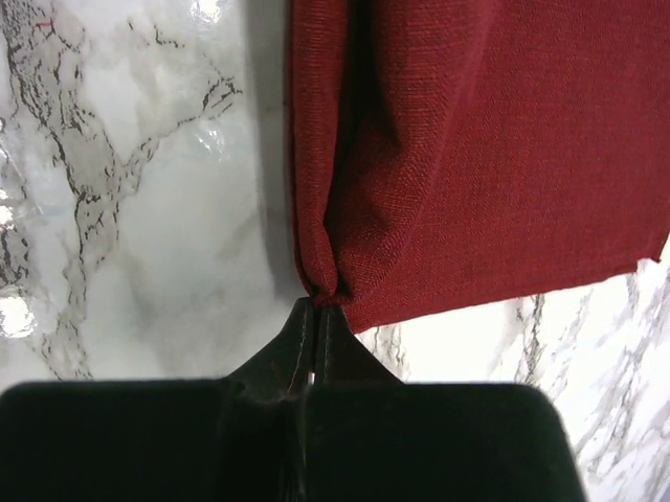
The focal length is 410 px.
Prompt: Between the spot at pixel (x=426, y=78) and the spot at pixel (x=641, y=329), how far is it?
A) 31 cm B) 17 cm
Response: A)

Prompt: What depth does the camera see the spot at pixel (x=641, y=329) at?
A) 32 cm B) 20 cm C) 50 cm D) 13 cm
Response: A)

Prompt: The spot at pixel (x=118, y=200) is how far from the camera?
A) 6 cm B) 12 cm
Response: B)

Prompt: Say the depth of the spot at pixel (x=426, y=78).
A) 18 cm B) 12 cm C) 8 cm
Response: B)

Prompt: Check whether the distance from the camera to the spot at pixel (x=128, y=23) exceeds 18 cm.
A) Yes B) No
Response: B)

Prompt: Which has the larger depth value, the spot at pixel (x=592, y=189) or the spot at pixel (x=513, y=128)?
A) the spot at pixel (x=513, y=128) B) the spot at pixel (x=592, y=189)
Response: B)

